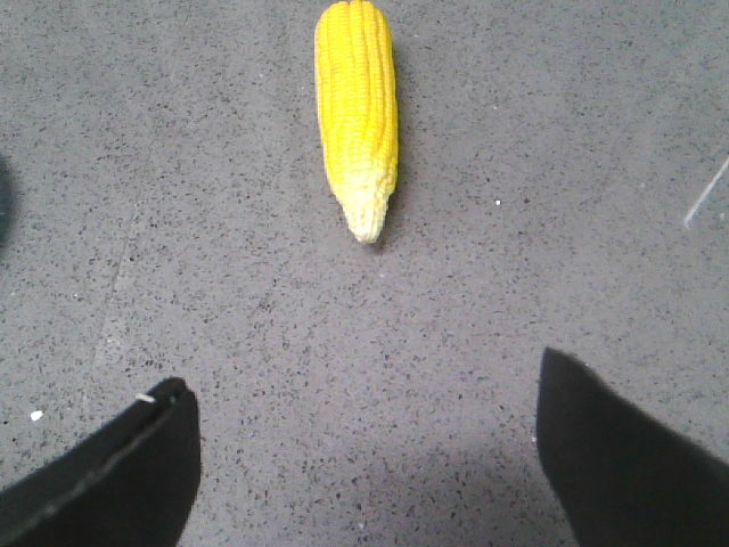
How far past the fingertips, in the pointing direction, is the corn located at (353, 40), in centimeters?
27.9
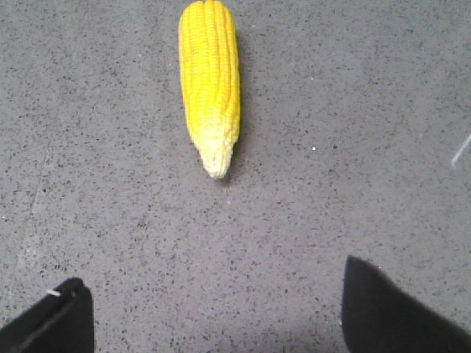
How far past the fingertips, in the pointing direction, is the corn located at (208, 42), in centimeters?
26.7
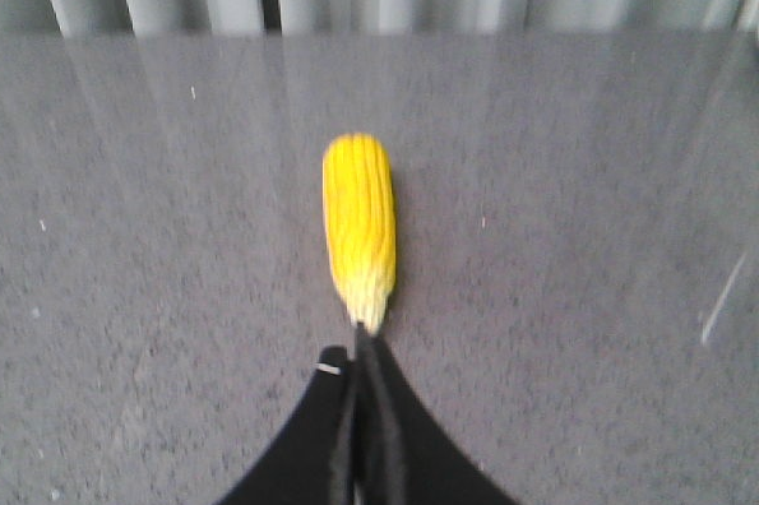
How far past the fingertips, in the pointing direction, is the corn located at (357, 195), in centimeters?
30.9
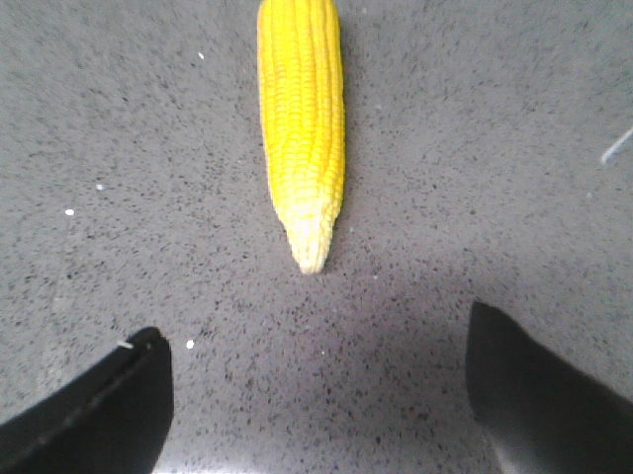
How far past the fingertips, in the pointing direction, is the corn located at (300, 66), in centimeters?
18.8
